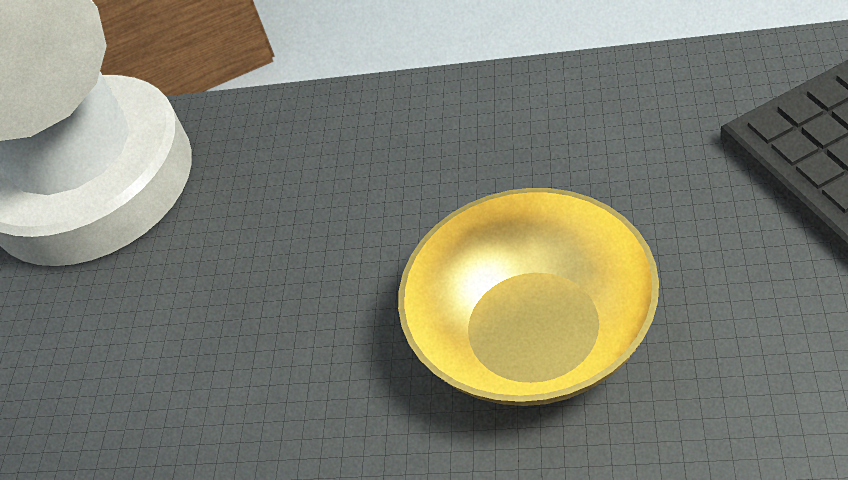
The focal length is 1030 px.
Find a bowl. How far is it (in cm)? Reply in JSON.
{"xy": [528, 296], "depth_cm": 51.3}
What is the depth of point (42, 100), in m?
0.515
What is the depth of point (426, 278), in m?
0.505
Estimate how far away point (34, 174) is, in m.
0.565
